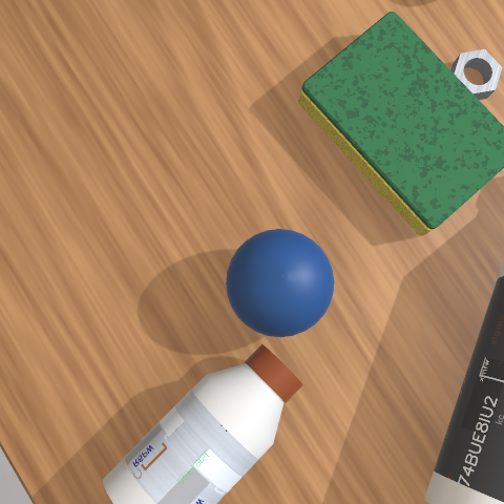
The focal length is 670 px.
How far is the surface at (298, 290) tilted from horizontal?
21 deg
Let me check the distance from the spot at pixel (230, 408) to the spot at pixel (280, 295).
6.0 centimetres
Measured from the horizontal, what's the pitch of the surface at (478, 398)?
66 deg
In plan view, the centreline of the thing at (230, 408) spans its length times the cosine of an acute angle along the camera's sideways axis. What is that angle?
45 deg
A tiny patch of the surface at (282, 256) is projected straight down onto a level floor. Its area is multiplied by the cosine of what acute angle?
22 deg
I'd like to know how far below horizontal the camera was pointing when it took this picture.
81 deg
